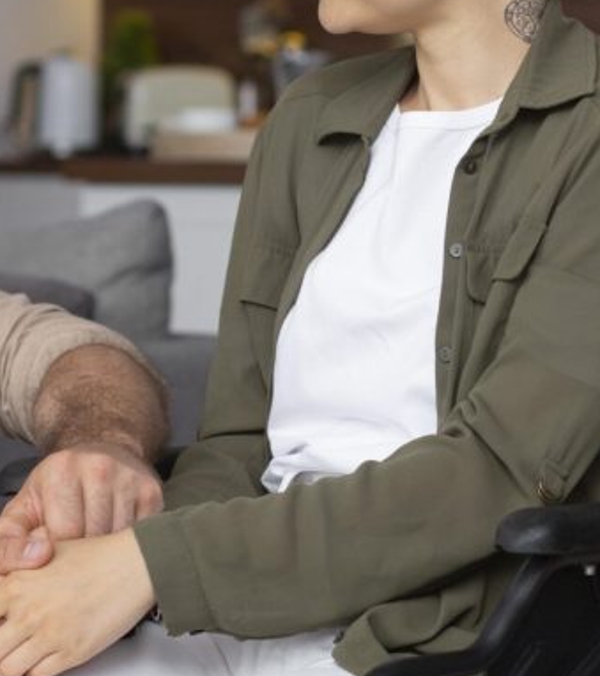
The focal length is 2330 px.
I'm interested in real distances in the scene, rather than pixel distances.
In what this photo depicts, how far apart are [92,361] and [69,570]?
38cm

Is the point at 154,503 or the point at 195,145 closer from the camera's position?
the point at 154,503

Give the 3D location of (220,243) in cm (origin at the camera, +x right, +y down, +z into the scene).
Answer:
(-15, -18, 445)

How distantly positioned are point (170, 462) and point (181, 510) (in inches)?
12.0

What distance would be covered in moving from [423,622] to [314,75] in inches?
20.7

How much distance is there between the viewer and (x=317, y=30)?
5918 millimetres

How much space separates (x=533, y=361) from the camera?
1593 millimetres

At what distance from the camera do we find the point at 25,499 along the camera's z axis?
164 cm

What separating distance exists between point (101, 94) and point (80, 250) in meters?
2.66

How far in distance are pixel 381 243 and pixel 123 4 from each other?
437cm

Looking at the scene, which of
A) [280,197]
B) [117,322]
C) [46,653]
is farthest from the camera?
[117,322]

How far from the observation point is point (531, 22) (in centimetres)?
179

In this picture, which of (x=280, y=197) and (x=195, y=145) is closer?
(x=280, y=197)

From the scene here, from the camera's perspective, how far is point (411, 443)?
160 cm

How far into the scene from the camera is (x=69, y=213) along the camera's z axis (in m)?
5.60

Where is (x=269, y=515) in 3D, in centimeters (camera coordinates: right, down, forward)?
(-2, 12, 156)

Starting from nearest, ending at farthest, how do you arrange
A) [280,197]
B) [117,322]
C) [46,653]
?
[46,653] < [280,197] < [117,322]

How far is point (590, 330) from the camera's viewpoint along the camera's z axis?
160 centimetres

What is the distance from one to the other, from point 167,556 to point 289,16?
4354 millimetres

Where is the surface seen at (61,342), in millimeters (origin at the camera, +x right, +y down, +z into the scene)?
(-198, 3, 1948)

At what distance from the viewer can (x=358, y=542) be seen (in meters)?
1.57

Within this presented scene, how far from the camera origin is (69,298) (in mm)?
2835
